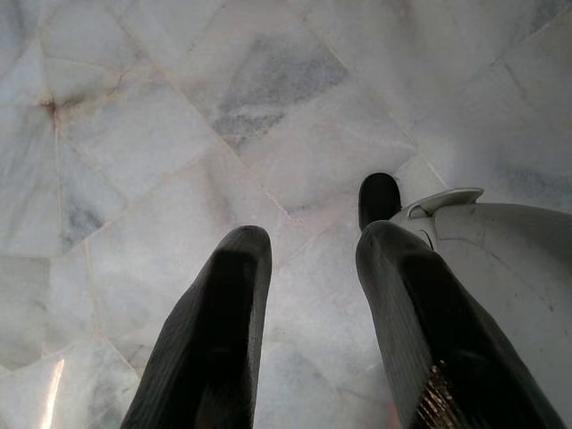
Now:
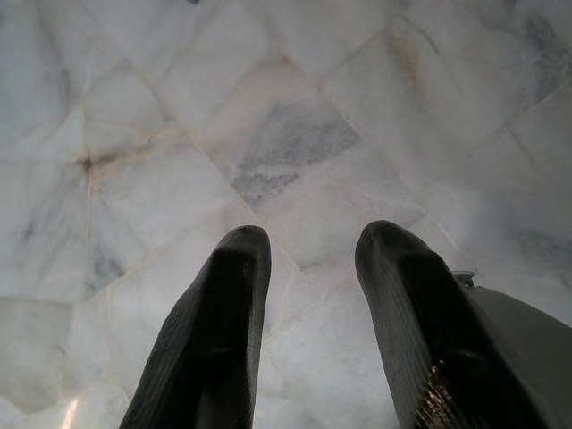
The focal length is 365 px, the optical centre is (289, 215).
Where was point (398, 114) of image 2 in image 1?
[388, 47]
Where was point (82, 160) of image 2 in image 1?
[46, 103]
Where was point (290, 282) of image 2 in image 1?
[278, 227]
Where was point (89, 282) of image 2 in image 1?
[65, 235]
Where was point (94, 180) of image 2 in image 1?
[61, 125]
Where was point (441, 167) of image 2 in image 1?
[432, 103]
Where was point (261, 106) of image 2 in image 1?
[242, 40]
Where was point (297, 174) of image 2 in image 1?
[282, 114]
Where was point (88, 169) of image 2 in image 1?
[52, 113]
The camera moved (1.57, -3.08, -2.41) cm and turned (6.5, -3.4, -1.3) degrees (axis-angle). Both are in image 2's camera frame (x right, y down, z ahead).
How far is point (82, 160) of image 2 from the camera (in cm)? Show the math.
Match in image 1: (46, 103)
Lens distortion: small
Corrected for the turn = (46, 103) rotated by (-6.5, 3.4, 1.3) degrees = (84, 145)
Parallax in y = 145 - 160 = -15 px
Pixels from centre = 145 - 215 = -70 px
Depth = (focal length * move down - pixels from centre * move ahead) / parallax = (365 * (-3.08) - (-70) * (-2.41)) / (-15) = (-1124.2 - 168.7) / (-15) = -1292.9 / (-15) = 86.2 cm
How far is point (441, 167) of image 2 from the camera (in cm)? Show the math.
Match in image 1: (432, 103)
Lens distortion: small
Corrected for the turn = (432, 103) rotated by (-6.5, 3.4, 1.3) degrees = (455, 148)
Parallax in y = 148 - 167 = -19 px
Pixels from centre = 148 - 215 = -67 px
Depth = (focal length * move down - pixels from centre * move ahead) / parallax = (365 * (-3.08) - (-67) * (-2.41)) / (-19) = (-1124.2 - 161.47) / (-19) = -1285.67 / (-19) = 67.7 cm
